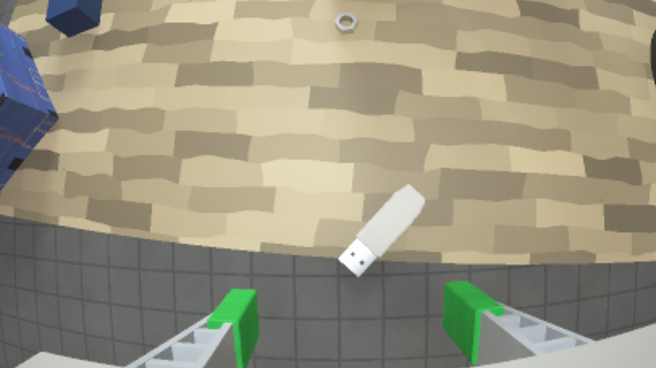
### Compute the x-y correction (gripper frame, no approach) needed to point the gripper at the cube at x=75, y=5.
150 mm left, 148 mm up

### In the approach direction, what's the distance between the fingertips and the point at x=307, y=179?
approximately 30 mm

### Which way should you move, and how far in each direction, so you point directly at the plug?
14 mm right, 30 mm up

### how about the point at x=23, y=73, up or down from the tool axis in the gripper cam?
up

